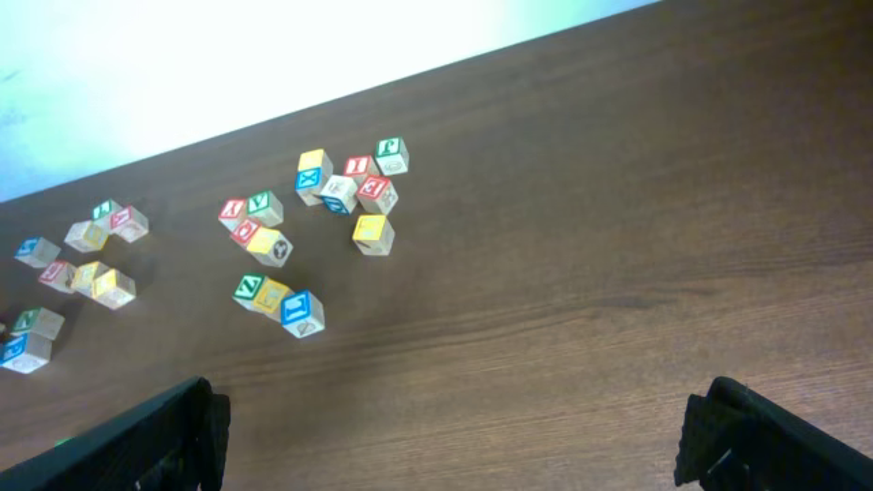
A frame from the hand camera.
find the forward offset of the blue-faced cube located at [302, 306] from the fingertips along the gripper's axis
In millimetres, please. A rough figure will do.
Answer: ~284 mm.
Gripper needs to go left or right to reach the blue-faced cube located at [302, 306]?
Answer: Left.
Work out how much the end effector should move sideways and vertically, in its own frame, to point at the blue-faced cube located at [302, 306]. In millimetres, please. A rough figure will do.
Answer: Left: 126 mm, down: 156 mm.
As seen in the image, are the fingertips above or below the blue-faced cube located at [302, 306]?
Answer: Below.
